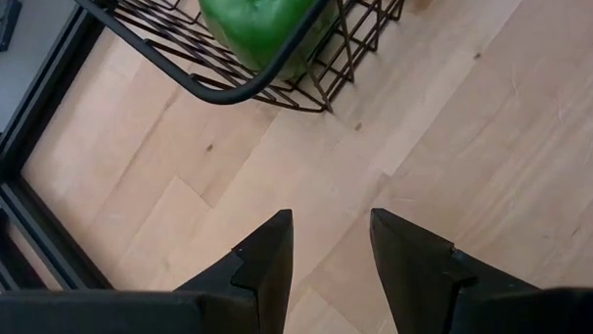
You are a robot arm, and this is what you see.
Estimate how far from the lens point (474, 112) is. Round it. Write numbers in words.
Eight inches.
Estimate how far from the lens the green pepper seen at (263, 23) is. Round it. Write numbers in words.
Six inches.
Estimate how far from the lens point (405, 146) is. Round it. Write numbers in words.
Eight inches.
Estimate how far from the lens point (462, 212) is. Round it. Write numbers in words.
Seven inches.
